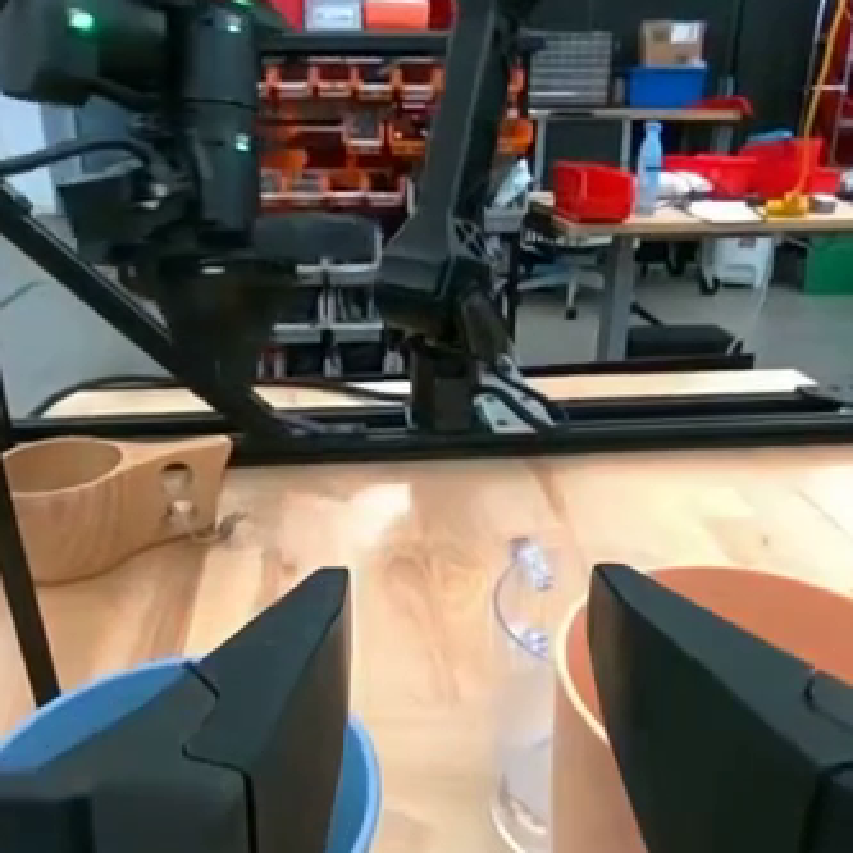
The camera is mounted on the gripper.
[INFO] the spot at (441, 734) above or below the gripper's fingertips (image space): Below
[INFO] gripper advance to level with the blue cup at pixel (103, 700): 5.9 centimetres
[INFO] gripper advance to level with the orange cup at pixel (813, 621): 5.9 centimetres
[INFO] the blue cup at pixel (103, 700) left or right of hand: Left
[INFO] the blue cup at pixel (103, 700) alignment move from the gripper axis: Left by 7.4 centimetres / down by 6.1 centimetres
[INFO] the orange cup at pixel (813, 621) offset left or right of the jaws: Right by 8.2 centimetres
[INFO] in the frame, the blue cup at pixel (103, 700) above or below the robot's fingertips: Below
